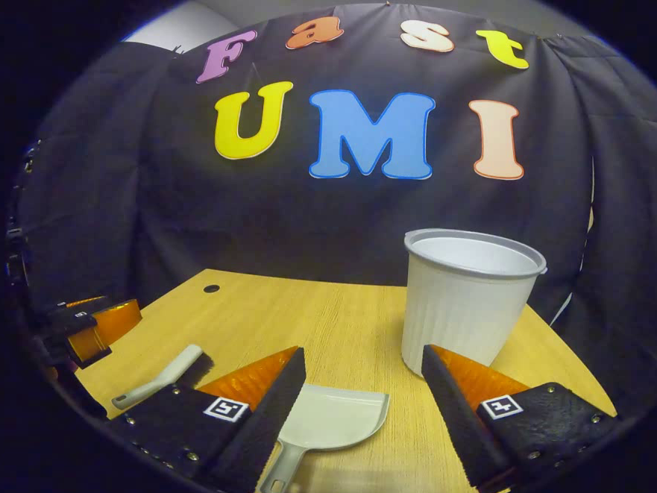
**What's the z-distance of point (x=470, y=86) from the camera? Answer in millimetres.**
439

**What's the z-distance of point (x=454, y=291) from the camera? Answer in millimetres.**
253

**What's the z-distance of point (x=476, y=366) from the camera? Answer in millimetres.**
98

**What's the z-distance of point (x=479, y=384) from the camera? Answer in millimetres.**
81

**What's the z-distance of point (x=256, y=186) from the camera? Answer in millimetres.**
693

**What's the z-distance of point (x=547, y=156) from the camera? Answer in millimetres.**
445

